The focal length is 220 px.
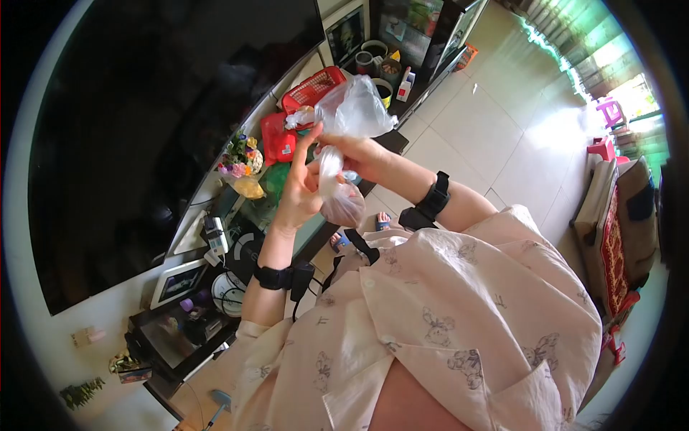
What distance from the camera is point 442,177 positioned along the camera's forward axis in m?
0.333

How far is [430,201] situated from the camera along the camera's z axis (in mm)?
326

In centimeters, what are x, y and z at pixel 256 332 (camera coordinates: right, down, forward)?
(-13.1, 18.9, 29.7)

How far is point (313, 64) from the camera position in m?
0.801

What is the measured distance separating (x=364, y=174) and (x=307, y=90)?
66.5 cm

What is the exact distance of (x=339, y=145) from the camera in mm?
346

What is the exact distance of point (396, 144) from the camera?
3.295ft

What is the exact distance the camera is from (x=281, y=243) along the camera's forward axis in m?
0.332

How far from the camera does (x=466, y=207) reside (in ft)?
0.961

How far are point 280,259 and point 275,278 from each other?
0.032 metres

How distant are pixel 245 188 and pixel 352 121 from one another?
64.1cm

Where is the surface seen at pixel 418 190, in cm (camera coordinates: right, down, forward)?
(12.7, -3.6, 33.4)

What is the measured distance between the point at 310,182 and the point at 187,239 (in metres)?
0.962

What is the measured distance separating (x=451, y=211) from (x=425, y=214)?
0.045 meters

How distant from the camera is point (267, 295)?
325mm

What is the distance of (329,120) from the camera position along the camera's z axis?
359 millimetres

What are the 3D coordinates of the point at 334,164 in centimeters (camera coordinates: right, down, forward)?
(-0.7, -7.5, 33.2)

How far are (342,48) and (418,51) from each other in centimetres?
37.1
